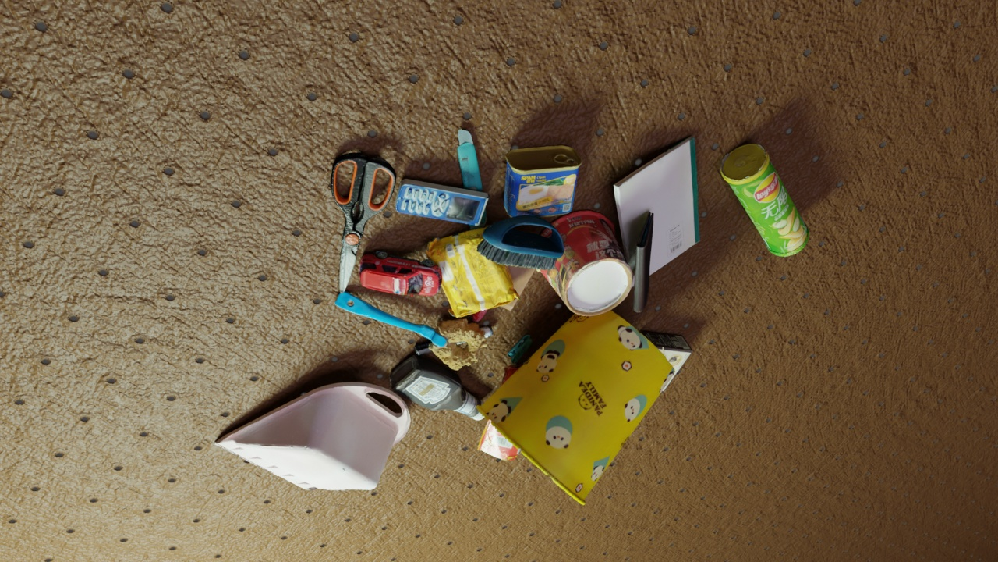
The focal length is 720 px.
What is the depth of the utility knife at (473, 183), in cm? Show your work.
Opposite edges: (462, 128), (481, 224)
Actual size across the line of sight ≈ 13.6 cm
Size in the image = √((481 - 462)² + (224 - 128)²) = 98 px
Distance from the camera = focal length · actual size / size in the image = 720 · 13.6 / 98 = 99.9 cm
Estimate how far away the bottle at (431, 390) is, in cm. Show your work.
Opposite edges: (397, 364), (484, 418)
Actual size across the line of sight ≈ 17.4 cm
Size in the image = √((484 - 397)² + (418 - 364)²) = 102 px
Distance from the camera = focal length · actual size / size in the image = 720 · 17.4 / 102 = 122.8 cm
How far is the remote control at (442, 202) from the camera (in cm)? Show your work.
Opposite edges: (396, 195), (485, 210)
Actual size across the line of sight ≈ 12.4 cm
Size in the image = √((485 - 396)² + (210 - 195)²) = 90 px
Distance from the camera = focal length · actual size / size in the image = 720 · 12.4 / 90 = 99.2 cm
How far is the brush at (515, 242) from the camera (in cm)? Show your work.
Opposite edges: (482, 236), (564, 246)
Actual size across the line of sight ≈ 11.5 cm
Size in the image = √((564 - 482)² + (246 - 236)²) = 83 px
Distance from the camera = focal length · actual size / size in the image = 720 · 11.5 / 83 = 99.8 cm
